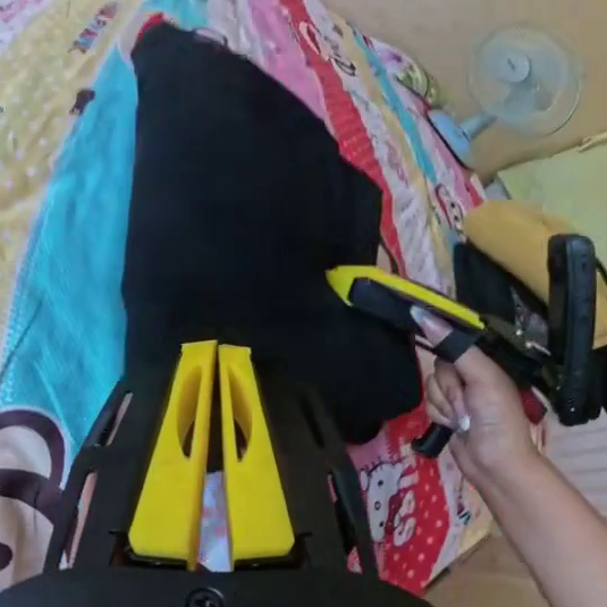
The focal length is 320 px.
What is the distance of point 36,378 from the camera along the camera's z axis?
14.9 cm

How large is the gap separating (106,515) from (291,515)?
0.042m

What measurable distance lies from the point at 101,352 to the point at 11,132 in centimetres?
22.4

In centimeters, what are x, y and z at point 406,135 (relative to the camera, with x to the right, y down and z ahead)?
(30.4, -46.5, 83.8)

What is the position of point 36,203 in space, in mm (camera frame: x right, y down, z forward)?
(-198, -88, 187)

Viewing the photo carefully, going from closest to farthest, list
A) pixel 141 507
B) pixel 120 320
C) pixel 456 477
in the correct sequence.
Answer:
pixel 141 507, pixel 120 320, pixel 456 477

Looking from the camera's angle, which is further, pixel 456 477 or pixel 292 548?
pixel 456 477

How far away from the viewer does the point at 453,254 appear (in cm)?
70.3

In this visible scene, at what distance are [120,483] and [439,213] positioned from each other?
815 mm

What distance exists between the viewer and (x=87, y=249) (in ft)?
0.669

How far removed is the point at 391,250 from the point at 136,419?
1.572 ft

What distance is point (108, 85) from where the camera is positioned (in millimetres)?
270

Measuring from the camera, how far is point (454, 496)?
0.386 m

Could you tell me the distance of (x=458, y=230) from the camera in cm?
79.3

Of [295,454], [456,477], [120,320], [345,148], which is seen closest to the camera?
[295,454]

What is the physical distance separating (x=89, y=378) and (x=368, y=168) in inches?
21.54

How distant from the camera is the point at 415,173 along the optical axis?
2.413 ft

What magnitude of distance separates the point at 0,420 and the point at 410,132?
1074mm

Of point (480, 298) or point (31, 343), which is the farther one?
point (480, 298)

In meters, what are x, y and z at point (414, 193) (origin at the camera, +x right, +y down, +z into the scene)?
(0.243, -0.235, 0.669)

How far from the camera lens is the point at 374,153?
612mm

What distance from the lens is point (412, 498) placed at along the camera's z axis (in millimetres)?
332
